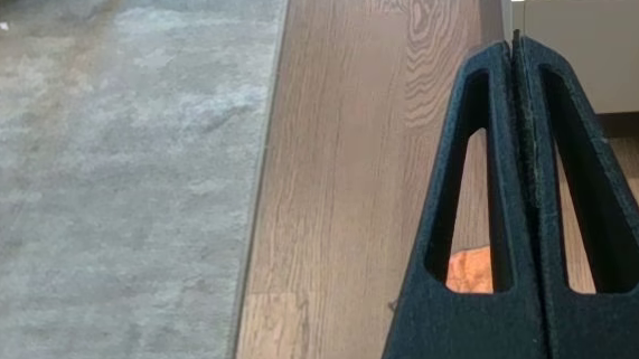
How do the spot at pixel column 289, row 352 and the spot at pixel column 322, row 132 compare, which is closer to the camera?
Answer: The spot at pixel column 289, row 352.
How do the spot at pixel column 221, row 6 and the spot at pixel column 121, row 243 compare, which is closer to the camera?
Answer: The spot at pixel column 121, row 243.
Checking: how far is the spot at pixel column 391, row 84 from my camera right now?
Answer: 1.44 m.
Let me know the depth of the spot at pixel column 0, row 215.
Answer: 1.47 m.
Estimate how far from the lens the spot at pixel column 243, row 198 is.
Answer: 1.37 m.
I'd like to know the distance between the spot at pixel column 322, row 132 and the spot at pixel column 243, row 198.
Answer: 0.19 m.
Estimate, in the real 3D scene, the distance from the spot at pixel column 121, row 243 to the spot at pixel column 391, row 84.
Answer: 0.57 m.
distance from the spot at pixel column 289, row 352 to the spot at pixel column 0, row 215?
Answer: 0.63 m.
